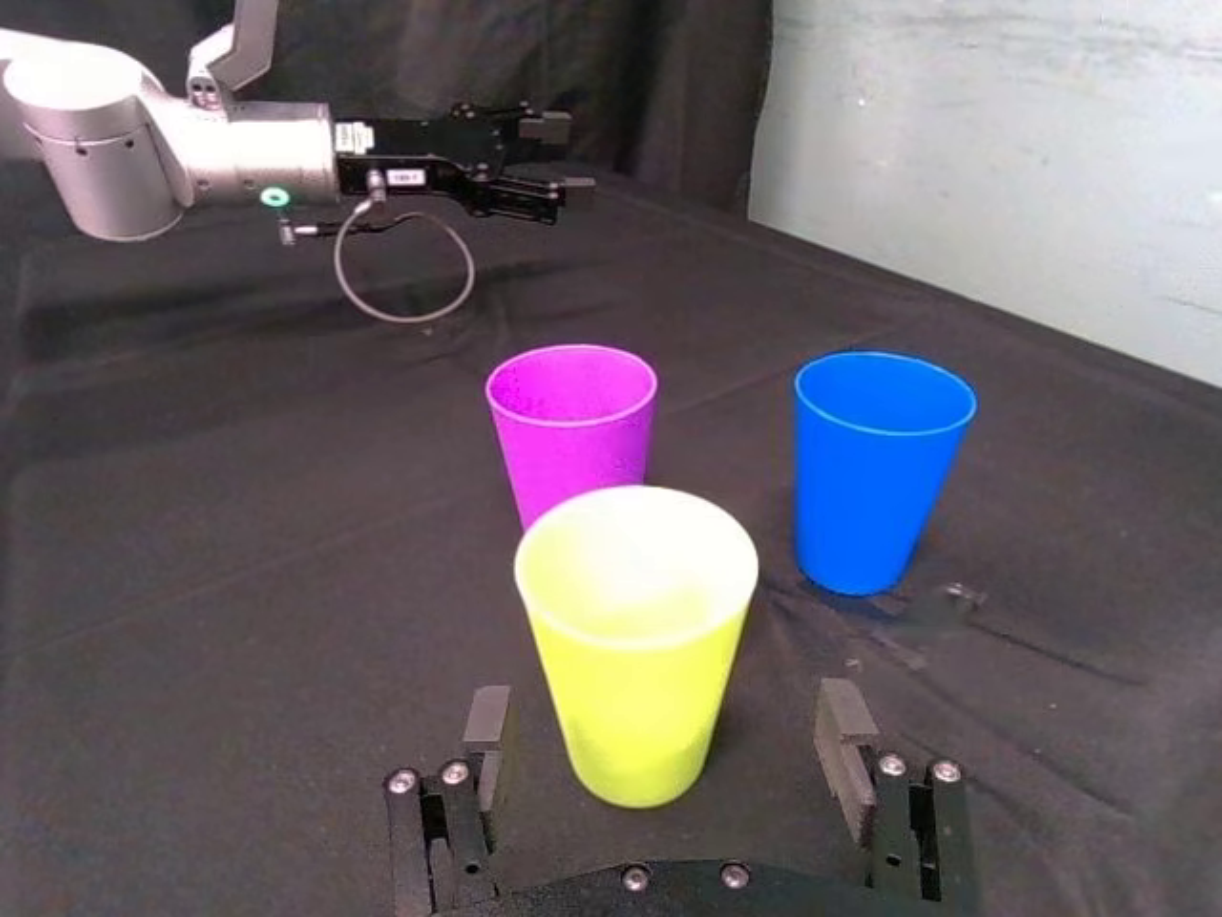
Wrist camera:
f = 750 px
In reality, the yellow-green cup seen at column 634, row 577 is 5.5 cm wide.
Measured from the camera, the closer of the yellow-green cup seen at column 634, row 577 and the purple cup seen at column 569, row 405 is the yellow-green cup.
The vector from the purple cup seen at column 569, row 405 to the yellow-green cup seen at column 634, row 577 has a length of 11.4 cm.
End to end, the yellow-green cup seen at column 634, row 577 spans about 9.2 cm.
